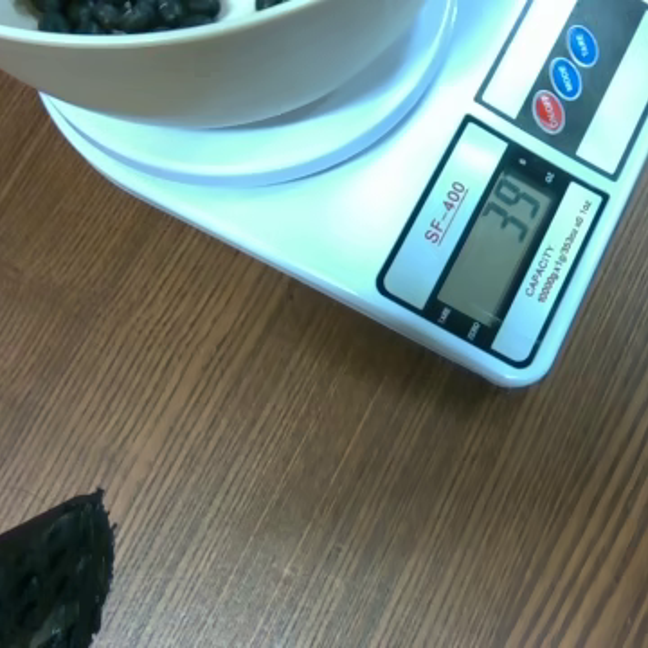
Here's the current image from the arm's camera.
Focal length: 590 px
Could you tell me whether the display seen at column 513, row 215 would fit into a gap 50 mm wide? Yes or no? yes
